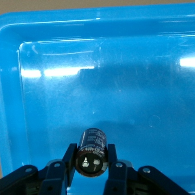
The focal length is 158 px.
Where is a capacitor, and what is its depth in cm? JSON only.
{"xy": [91, 151], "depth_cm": 13.5}
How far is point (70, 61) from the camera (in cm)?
20.0
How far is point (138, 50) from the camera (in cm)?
19.6
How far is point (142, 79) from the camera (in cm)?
20.2
